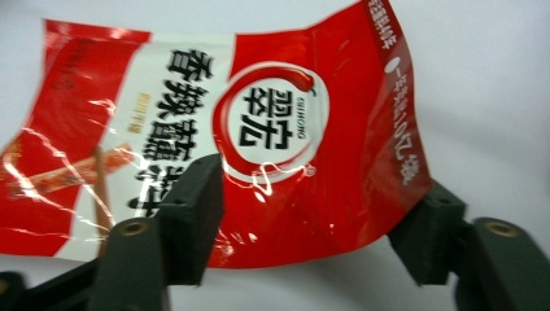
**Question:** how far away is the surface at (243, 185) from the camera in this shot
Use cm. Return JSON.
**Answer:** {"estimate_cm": 13.1}

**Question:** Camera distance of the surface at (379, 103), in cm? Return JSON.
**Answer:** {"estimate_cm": 13.7}

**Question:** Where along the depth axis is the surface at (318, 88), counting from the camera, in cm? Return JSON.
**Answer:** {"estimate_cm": 15.8}

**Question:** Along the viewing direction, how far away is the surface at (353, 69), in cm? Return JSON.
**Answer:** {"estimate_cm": 15.9}

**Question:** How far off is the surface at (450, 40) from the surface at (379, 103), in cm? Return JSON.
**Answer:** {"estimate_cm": 9.3}

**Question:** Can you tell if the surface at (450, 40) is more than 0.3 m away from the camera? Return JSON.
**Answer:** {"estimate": false}

